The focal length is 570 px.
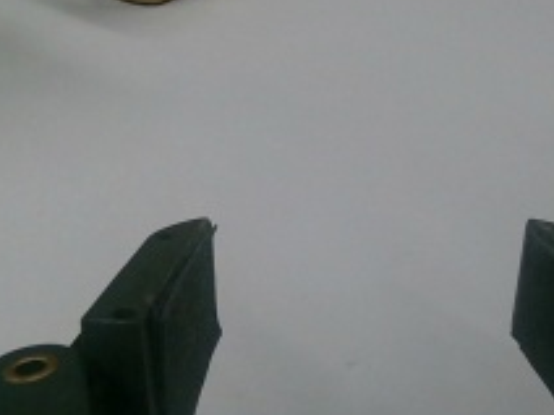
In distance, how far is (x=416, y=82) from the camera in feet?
0.908

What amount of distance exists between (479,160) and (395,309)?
0.276 ft

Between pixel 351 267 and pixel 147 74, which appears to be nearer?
pixel 351 267

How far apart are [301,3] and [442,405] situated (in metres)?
0.280

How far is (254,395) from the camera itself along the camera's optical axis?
15.8 centimetres

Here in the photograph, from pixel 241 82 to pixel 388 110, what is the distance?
3.11 inches

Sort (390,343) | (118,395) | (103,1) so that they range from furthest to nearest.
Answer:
(103,1) → (390,343) → (118,395)

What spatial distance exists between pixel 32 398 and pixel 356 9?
0.326 meters

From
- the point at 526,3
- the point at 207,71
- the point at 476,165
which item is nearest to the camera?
the point at 476,165

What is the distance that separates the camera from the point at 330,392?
0.156 metres

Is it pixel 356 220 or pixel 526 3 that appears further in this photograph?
pixel 526 3

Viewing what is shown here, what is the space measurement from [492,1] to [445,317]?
24.2 cm

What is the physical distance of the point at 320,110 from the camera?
266 millimetres

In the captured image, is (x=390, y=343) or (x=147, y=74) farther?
(x=147, y=74)

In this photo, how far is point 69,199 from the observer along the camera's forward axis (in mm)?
236

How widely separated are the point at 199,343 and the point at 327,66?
23.0 centimetres

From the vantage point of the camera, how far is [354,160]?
235 millimetres

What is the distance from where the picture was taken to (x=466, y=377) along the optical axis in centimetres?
15.4

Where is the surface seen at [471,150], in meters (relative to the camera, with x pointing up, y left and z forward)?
(0.024, -0.081, 0.231)

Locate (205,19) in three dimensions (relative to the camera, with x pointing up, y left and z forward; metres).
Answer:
(0.114, 0.043, 0.355)

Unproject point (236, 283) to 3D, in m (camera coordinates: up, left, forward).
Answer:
(-0.026, 0.013, 0.191)

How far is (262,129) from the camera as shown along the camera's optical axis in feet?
0.852

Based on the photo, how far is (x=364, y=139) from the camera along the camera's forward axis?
0.805 feet
